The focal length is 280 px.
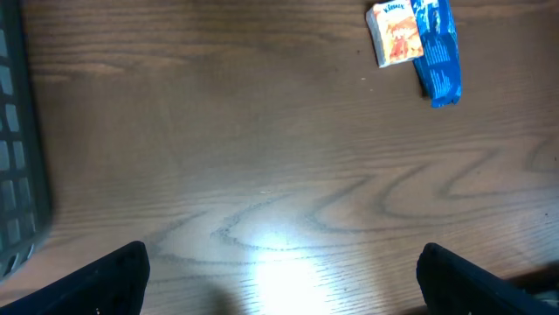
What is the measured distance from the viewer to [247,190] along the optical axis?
0.355 meters

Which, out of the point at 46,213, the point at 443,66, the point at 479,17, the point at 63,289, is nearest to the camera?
the point at 63,289

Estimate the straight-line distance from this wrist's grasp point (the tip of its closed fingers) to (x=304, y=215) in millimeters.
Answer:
275

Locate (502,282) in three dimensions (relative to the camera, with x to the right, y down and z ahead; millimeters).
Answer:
(53, 29, 67)

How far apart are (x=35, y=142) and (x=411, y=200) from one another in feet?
1.516

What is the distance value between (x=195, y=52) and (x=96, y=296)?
1.054 feet

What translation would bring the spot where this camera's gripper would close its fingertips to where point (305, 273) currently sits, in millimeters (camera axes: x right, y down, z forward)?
(32, 115, 274)

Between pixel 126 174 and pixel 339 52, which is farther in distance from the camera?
pixel 339 52

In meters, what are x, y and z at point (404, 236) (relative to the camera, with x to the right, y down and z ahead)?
(0.168, 0.106, 0.385)

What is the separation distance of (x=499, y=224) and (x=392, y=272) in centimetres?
17.3

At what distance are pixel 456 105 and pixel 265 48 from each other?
10.65 inches

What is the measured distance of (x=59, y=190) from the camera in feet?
1.073

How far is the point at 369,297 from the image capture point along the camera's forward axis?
38.2cm

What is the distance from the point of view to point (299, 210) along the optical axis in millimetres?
365

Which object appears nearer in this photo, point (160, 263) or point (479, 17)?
point (160, 263)

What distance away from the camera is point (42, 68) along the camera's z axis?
0.320 m

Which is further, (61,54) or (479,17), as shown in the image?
(479,17)

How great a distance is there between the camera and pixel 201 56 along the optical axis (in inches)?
13.48

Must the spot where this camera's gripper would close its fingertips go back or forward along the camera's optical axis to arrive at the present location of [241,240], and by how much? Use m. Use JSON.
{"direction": "forward", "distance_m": 0.261}

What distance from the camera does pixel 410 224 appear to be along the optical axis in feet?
1.265

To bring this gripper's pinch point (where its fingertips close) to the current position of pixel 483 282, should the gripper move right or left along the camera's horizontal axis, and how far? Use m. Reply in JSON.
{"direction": "right", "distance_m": 0.049}

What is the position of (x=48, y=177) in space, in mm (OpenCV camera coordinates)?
(-270, 21, 325)

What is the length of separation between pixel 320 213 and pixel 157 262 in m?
0.210

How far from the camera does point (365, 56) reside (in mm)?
369

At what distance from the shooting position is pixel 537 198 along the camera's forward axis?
1.346ft

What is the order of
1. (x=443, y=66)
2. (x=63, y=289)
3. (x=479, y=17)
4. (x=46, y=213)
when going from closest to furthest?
(x=63, y=289)
(x=46, y=213)
(x=443, y=66)
(x=479, y=17)

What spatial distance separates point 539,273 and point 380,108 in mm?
346
